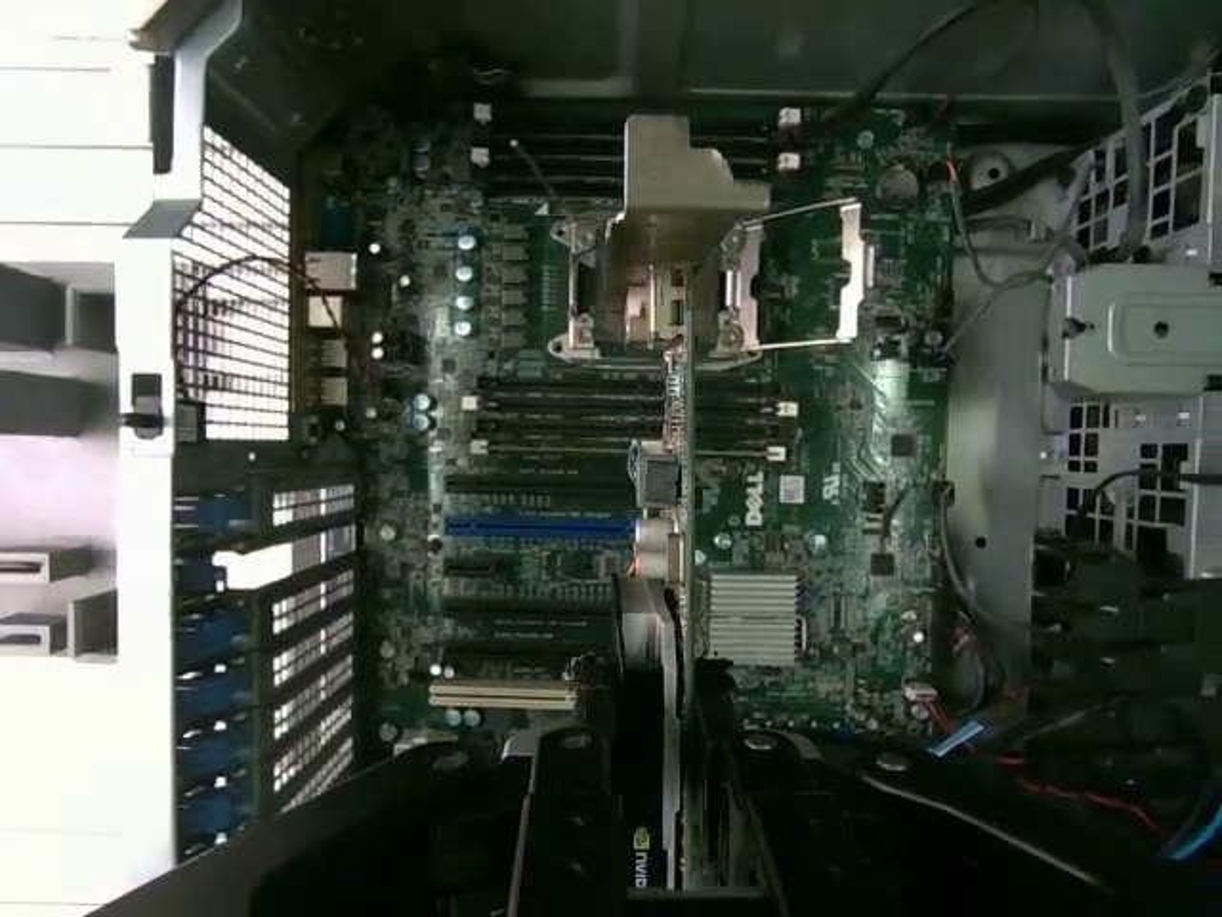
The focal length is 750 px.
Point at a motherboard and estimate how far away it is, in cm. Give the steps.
Position in the image: (718, 428)
Edge pixels: (325, 428), (945, 408)
Span in the image = sqrt((945 - 325)^2 + (428 - 408)^2) = 620 px
True span: about 30.0 cm
Depth = focal length * true span / span in the image = 750 * 30.0 / 620 = 36.3 cm
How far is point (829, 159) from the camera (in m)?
0.363
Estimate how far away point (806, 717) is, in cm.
37.0
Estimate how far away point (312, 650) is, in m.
0.317
